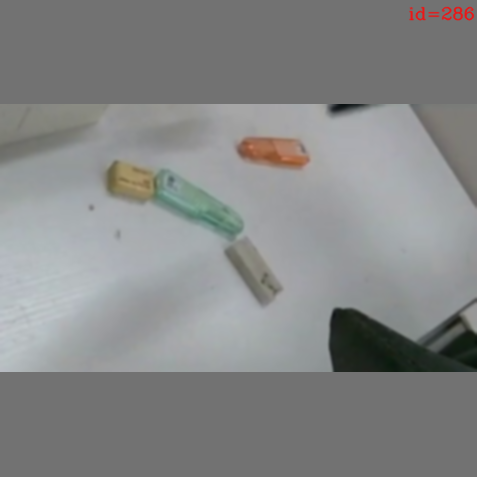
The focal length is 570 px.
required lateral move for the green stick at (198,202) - Right
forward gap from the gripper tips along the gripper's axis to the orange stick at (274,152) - 337 millimeters
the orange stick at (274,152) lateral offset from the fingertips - Right: 97 millimeters
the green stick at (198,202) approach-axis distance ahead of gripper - 237 millimeters
